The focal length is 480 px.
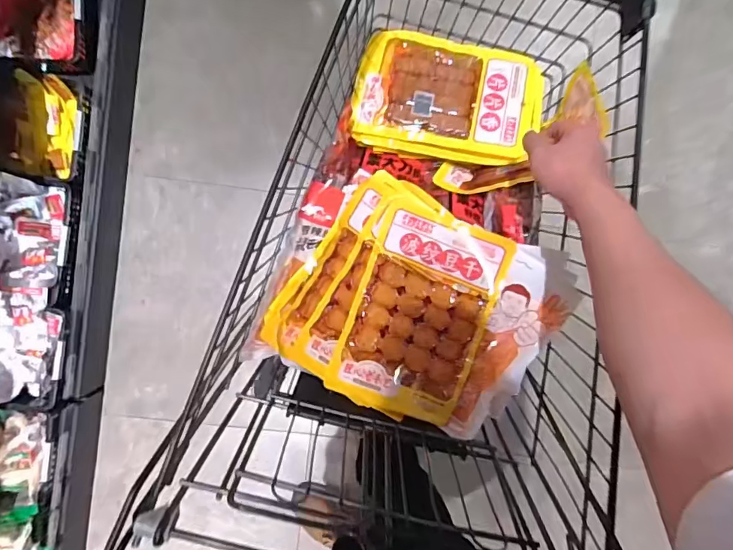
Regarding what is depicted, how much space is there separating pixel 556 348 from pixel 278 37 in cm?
95.3

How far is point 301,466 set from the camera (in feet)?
3.821

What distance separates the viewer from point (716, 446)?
268mm

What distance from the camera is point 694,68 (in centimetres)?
119.6

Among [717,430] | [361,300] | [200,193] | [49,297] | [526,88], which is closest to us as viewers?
[717,430]

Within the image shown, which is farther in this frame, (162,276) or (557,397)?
(162,276)

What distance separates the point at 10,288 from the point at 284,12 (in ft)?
2.817

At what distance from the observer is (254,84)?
1.187m

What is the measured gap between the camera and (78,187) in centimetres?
100.9

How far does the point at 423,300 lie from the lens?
23.37 inches

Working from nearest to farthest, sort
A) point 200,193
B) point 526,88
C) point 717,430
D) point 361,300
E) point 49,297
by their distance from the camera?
point 717,430 → point 361,300 → point 526,88 → point 49,297 → point 200,193

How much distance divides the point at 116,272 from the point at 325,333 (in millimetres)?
854

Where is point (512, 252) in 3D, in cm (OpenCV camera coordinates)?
(18.1, -2.8, 59.3)

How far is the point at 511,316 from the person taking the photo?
59.2 cm

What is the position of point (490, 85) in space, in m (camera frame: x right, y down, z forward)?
(0.178, -0.272, 0.688)

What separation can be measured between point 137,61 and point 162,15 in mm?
140

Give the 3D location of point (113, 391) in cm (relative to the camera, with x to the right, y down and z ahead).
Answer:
(-63.8, 29.4, 120.6)

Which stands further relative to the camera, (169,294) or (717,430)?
(169,294)

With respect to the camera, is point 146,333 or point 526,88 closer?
point 526,88

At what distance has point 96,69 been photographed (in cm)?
101.4

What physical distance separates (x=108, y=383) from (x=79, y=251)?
0.360m

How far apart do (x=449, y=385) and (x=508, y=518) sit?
0.446m

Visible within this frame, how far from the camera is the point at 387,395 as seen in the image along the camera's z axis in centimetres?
58.3
